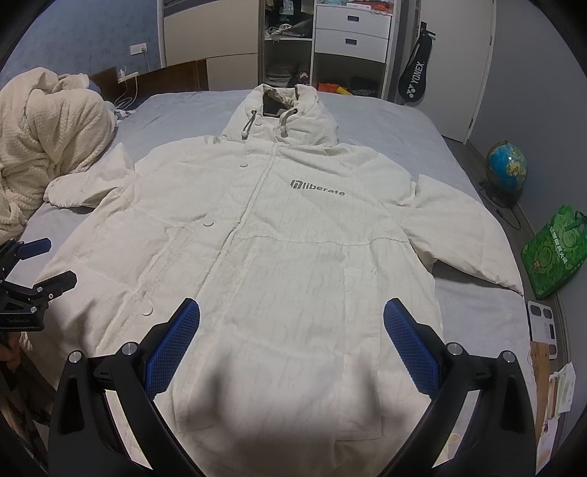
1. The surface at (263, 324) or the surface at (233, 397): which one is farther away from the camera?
surface at (263, 324)
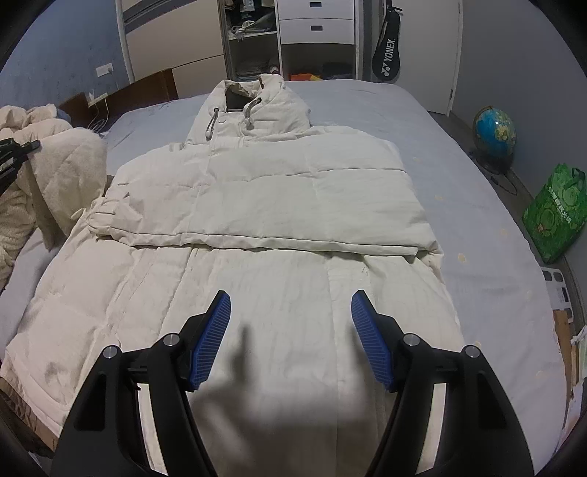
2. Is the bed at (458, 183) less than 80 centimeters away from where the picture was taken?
yep
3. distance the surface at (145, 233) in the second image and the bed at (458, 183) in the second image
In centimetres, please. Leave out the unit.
50.3
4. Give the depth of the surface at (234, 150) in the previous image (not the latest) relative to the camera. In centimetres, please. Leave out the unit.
41.7
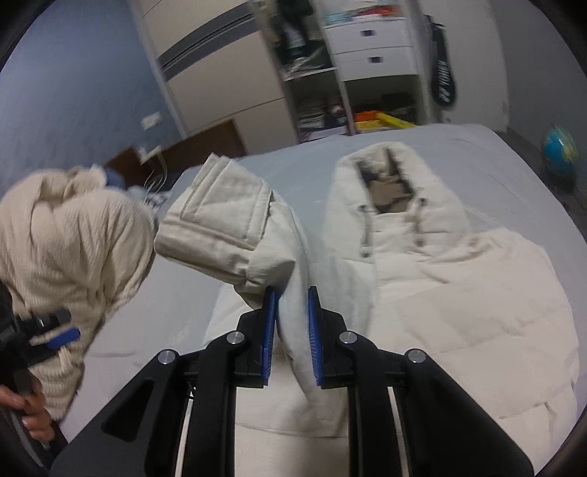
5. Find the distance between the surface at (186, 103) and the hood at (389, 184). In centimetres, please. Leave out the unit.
174.2
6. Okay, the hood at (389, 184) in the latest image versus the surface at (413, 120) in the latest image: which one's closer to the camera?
hood at (389, 184) in the latest image
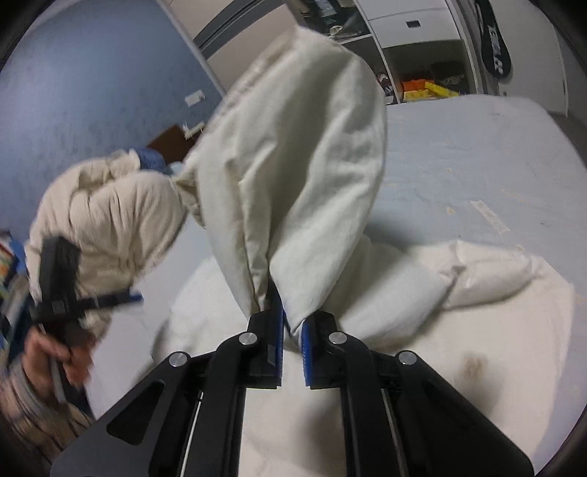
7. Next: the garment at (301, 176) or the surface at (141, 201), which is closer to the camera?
garment at (301, 176)
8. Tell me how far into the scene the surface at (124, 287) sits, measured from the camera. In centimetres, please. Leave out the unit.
64.5
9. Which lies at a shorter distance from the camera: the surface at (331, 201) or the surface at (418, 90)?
surface at (331, 201)
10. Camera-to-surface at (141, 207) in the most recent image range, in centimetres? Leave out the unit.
65.4
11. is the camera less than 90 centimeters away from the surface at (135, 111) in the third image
nope
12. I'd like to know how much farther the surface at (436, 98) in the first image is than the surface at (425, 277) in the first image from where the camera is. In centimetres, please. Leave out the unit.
121.5
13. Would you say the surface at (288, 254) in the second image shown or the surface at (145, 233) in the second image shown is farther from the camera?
surface at (145, 233) in the second image shown
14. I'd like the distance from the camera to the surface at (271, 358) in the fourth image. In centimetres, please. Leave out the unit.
7.0
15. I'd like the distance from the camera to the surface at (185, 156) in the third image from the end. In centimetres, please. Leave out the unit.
37.6
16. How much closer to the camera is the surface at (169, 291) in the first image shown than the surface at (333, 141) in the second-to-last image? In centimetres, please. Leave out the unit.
63.4
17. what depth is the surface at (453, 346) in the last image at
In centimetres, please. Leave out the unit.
13.7
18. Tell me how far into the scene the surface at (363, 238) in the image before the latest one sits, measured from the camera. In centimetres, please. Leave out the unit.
34.1
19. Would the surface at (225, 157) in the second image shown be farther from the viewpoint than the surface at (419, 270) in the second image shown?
yep
